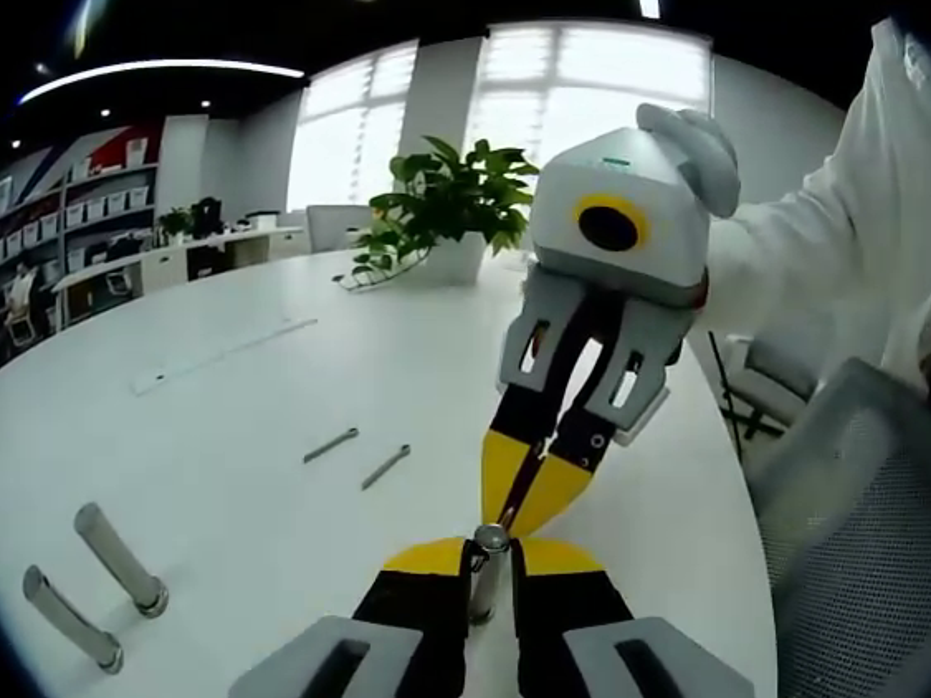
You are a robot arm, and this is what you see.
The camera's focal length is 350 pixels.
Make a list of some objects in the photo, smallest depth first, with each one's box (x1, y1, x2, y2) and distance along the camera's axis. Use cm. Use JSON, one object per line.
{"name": "green potted plant", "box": [352, 136, 539, 284], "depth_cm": 69.2}
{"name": "gray mesh chair", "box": [306, 205, 374, 253], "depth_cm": 139.3}
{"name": "white window blind", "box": [286, 43, 417, 210], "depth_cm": 262.8}

